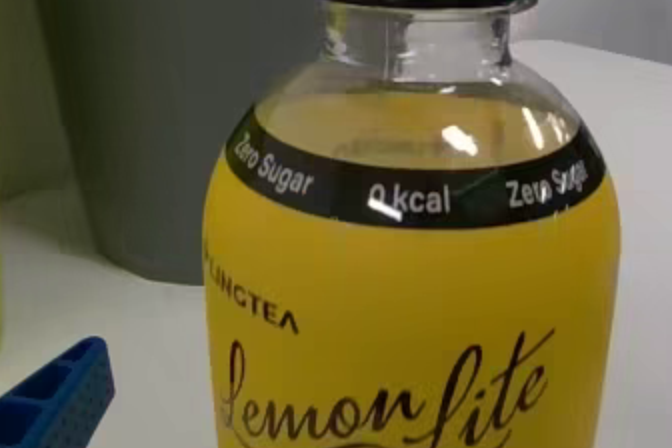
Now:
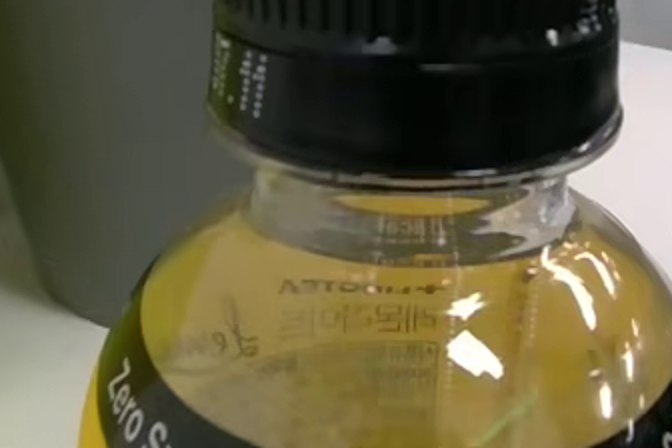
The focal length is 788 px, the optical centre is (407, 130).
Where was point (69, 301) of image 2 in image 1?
[122, 256]
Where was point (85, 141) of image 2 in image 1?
[148, 109]
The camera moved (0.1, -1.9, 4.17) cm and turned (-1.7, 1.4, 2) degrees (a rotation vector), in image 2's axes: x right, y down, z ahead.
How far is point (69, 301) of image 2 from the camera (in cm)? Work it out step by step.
In image 1: (122, 256)
Lens distortion: small
Without the rotation = (122, 256) rotated by (1.7, -1.4, -2) degrees = (106, 243)
Parallax in y = 243 - 301 = -58 px
Pixels from centre = 243 - 130 = 113 px
Depth = (focal length × move down - pixels from centre × move ahead) / parallax = (788 × (-1.9) - 113 × 4.17) / (-58) = (-1497.2 - 471.21) / (-58) = -1968.41 / (-58) = 33.9 cm
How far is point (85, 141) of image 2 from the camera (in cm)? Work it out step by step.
In image 1: (148, 109)
Lens distortion: small
Without the rotation = (148, 109) rotated by (1.7, -1.4, -2) degrees = (125, 95)
Parallax in y = 95 - 141 = -46 px
Pixels from centre = 95 - 130 = -35 px
Depth = (focal length × move down - pixels from centre × move ahead) / parallax = (788 × (-1.9) - (-35) × 4.17) / (-46) = (-1497.2 - (-145.95)) / (-46) = -1351.25 / (-46) = 29.4 cm
